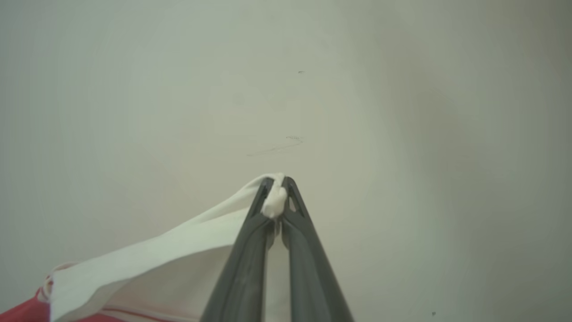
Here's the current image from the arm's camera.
Q: Give the depth of point [93, 82] relative to the camera. Give it in cm. A rough figure will do.
A: 41
Q: Guess how far point [493, 36] is from the lens. Give it in cm. A rough figure will do.
A: 37
Q: Estimate depth: point [211, 118]. Give it in cm. A rough figure will do.
A: 38
Q: Depth reading at point [391, 310] (cm)? A rough figure will do.
A: 32
